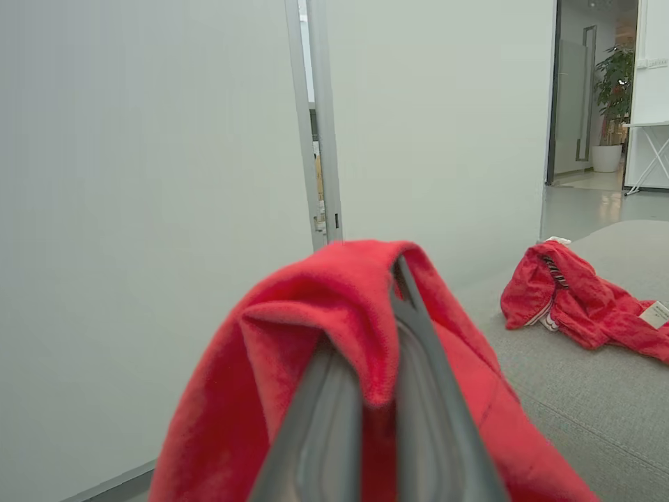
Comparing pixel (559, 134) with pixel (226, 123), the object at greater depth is pixel (559, 134).
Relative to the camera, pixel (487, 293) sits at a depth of sixty-seven centimetres.
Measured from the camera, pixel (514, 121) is one hundred thirteen centimetres away.
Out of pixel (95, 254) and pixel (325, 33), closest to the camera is pixel (95, 254).
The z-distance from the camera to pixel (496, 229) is one hundred nineteen centimetres.
